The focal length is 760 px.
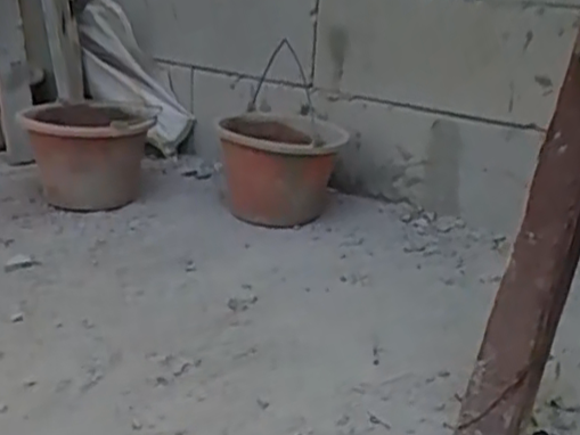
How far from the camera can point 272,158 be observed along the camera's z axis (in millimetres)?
1302

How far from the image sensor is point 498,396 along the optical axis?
726 mm

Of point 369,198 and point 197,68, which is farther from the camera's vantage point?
point 197,68

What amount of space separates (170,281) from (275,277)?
0.16 metres

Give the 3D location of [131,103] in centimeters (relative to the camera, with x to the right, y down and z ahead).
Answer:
(-32.0, -23.1, 155.1)

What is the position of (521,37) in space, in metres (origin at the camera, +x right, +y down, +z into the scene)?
(0.381, -0.298, 1.248)

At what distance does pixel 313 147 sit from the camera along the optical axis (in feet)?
4.21

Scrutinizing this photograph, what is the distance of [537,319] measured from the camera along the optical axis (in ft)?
2.38

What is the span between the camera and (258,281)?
114.0 centimetres

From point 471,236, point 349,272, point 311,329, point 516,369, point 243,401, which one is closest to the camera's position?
point 516,369

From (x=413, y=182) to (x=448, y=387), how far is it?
63.0 centimetres

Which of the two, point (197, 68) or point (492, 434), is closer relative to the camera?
point (492, 434)

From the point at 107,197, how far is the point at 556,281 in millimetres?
999

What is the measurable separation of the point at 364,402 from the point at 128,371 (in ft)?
0.93

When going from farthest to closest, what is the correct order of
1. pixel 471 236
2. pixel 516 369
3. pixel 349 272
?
pixel 471 236, pixel 349 272, pixel 516 369

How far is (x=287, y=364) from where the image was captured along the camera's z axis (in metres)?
0.93

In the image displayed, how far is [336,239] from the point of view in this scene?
133.4cm

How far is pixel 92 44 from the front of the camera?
1.71m

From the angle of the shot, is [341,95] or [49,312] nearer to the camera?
[49,312]

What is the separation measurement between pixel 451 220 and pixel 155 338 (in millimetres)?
683

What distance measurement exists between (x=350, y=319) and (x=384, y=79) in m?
0.56

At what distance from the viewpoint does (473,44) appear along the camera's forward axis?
4.356ft

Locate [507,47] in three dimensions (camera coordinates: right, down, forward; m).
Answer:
(0.369, -0.289, 1.284)
